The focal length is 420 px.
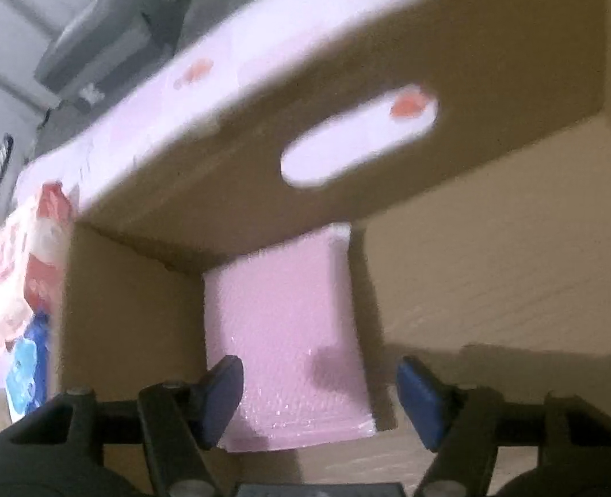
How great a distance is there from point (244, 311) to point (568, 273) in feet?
0.536

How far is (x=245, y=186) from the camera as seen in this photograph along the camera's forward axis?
0.654 feet

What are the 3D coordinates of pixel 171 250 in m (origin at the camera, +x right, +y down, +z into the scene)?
(-0.073, 0.001, 0.226)

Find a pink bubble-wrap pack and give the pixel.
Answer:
(283,339)

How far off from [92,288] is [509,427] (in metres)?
0.185

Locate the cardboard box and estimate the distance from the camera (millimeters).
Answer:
[513, 281], 184 millimeters

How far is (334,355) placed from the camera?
194 mm

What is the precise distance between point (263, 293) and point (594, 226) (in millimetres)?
171

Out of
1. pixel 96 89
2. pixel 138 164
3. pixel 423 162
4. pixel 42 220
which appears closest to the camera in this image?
pixel 138 164

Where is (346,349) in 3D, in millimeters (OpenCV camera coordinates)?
(19, 46, 194)

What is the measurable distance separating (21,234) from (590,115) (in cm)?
51.9

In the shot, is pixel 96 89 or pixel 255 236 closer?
pixel 255 236

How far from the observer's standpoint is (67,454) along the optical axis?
5.9 centimetres

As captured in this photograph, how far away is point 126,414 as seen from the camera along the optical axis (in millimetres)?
81

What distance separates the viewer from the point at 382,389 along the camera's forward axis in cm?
19.7

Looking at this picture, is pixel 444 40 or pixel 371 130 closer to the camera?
pixel 444 40

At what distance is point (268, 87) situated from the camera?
15.7cm

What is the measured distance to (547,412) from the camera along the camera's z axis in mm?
72

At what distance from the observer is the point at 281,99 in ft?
0.536
